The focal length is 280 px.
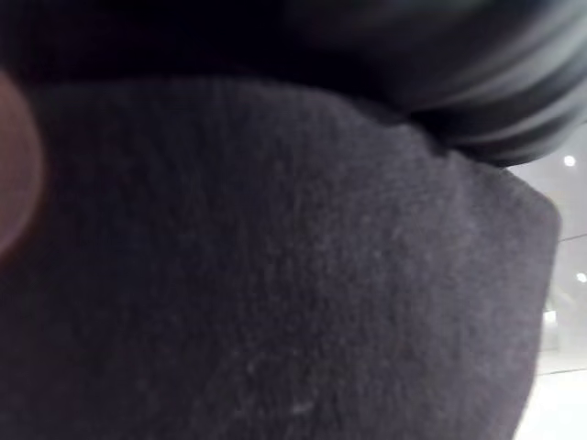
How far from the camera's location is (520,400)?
72 millimetres

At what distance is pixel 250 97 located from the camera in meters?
0.054

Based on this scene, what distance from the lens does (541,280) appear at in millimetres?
79

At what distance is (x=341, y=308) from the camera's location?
0.055 meters

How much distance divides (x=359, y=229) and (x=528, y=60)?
0.044 m

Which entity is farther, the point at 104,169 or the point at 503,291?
the point at 503,291

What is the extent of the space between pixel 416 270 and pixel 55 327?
0.068 metres

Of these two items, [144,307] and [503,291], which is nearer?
[144,307]

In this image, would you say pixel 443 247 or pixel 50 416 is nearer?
pixel 50 416

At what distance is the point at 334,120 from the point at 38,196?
0.178 feet

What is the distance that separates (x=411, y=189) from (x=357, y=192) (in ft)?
0.049

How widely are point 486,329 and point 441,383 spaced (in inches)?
0.78

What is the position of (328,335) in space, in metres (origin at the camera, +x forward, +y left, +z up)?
(0.054, -0.005, -0.021)

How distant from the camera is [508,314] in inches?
2.92

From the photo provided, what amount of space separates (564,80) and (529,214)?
35 millimetres

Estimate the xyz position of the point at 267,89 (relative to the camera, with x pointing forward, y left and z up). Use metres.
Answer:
(0.055, 0.007, 0.028)

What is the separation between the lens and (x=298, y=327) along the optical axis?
52 mm

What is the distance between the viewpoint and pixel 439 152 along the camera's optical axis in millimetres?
69

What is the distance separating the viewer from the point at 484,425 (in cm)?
6.5

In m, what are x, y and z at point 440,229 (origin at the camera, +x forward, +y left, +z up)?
(0.068, -0.034, 0.000)

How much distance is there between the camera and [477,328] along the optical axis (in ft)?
0.224
